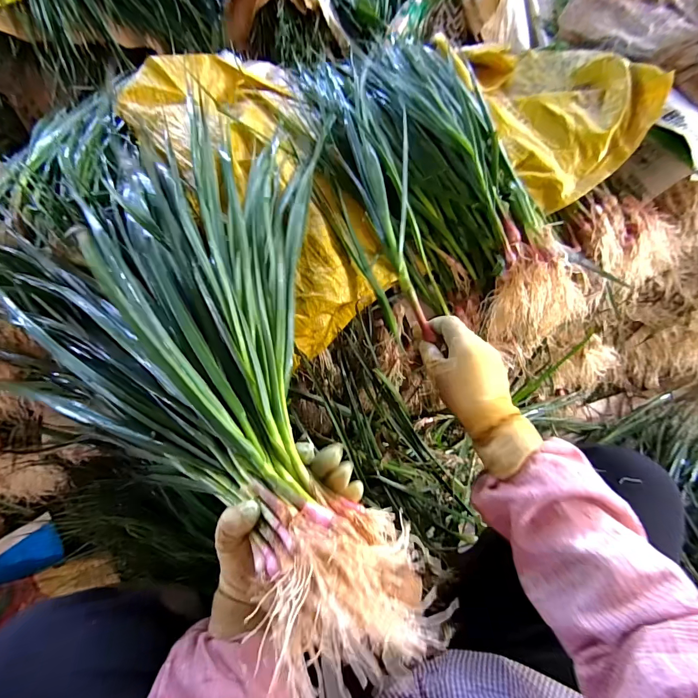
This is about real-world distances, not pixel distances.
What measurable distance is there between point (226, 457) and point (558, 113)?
2.205ft

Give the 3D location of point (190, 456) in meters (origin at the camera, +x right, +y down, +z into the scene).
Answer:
(-0.143, 0.097, 0.340)

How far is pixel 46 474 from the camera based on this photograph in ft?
2.049

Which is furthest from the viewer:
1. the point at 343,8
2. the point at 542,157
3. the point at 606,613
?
the point at 343,8

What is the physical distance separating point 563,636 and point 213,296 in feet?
1.346

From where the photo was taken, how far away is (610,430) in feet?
2.625

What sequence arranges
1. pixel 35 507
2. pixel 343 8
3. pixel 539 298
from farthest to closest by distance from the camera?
pixel 343 8 → pixel 35 507 → pixel 539 298

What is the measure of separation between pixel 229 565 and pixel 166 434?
124 mm

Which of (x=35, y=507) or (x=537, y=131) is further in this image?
(x=35, y=507)

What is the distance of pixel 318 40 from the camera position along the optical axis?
80.1 centimetres

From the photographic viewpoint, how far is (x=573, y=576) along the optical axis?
30.0cm

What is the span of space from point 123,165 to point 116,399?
32.1cm

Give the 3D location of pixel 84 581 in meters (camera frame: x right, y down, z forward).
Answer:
(-0.442, 0.389, 0.634)

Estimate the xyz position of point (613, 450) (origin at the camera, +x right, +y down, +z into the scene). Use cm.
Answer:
(29.1, 11.1, 41.5)

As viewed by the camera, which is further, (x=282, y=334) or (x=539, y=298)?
(x=539, y=298)

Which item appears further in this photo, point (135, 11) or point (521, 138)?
point (135, 11)

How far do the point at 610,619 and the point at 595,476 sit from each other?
0.338ft

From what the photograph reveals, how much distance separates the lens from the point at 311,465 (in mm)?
336

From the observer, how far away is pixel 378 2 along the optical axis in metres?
0.849

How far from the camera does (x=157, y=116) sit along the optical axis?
1.692 feet

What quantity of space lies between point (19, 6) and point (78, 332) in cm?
70.3

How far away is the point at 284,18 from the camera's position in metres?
0.764

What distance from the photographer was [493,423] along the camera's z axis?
0.348 metres
